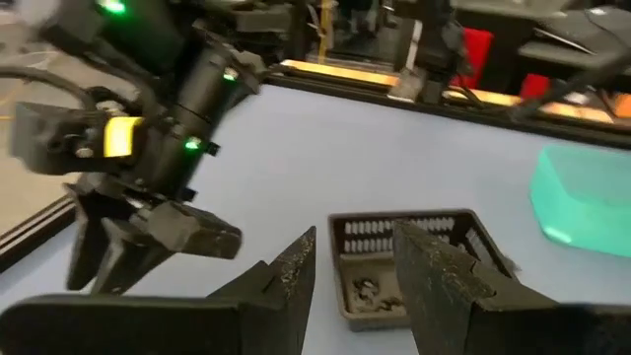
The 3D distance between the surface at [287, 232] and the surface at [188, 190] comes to 158 mm.
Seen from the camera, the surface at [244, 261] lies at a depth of 342 mm.
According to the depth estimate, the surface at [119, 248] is 212 mm from the camera.
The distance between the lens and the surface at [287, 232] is 377 mm.
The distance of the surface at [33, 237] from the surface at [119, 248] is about 218 mm.
